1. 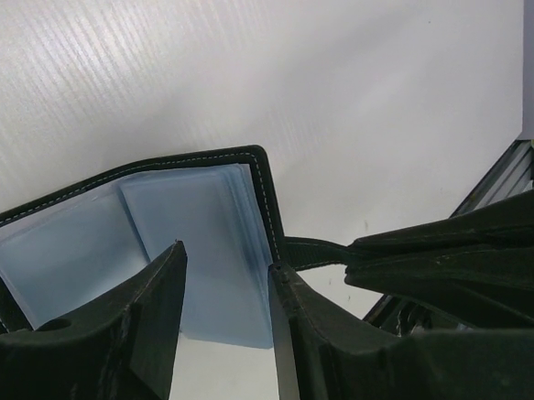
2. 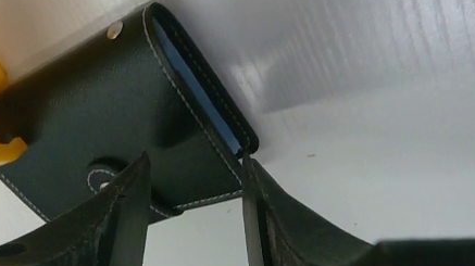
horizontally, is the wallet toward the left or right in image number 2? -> left
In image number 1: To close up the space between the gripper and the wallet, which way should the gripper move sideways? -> left
